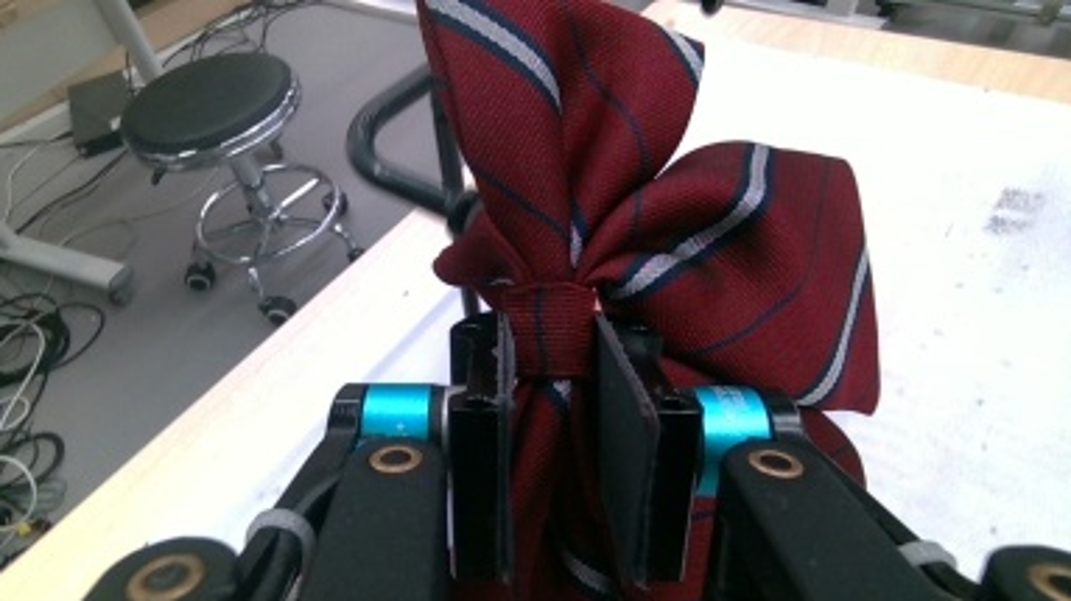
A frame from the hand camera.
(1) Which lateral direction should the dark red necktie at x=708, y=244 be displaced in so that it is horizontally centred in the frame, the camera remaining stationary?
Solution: left
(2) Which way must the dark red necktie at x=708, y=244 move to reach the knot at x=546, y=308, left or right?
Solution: left
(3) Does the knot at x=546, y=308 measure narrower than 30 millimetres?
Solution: Yes.
